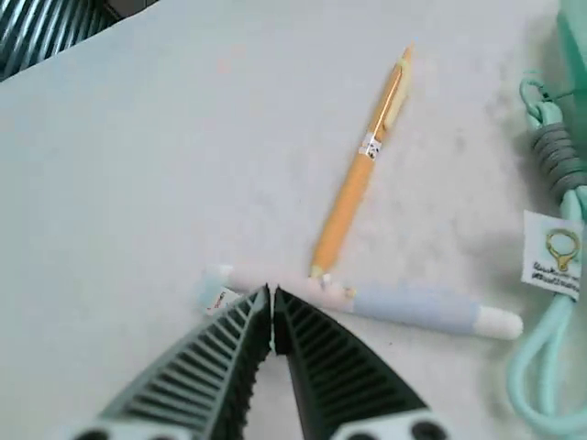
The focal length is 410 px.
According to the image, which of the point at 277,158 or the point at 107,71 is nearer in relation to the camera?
the point at 277,158

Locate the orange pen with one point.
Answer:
(362,165)

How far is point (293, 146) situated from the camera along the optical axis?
0.776ft

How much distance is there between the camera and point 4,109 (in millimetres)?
401

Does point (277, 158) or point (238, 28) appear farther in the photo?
point (238, 28)

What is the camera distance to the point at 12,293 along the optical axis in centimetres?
27.1

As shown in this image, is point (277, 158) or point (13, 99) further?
point (13, 99)

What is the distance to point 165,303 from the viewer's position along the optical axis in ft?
0.73

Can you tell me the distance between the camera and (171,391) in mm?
85

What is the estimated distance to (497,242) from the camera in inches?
6.65

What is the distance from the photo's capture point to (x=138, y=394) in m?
0.08

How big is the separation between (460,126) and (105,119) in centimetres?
26.2

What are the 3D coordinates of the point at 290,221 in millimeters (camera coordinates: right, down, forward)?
(-2, 0, 214)

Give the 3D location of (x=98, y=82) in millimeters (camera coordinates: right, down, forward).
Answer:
(-167, -120, 357)

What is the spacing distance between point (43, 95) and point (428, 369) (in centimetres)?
40.1

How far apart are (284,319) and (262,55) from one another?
0.735ft

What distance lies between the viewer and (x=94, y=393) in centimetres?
21.0

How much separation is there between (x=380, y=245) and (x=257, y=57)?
0.567ft

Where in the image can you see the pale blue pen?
(404, 305)
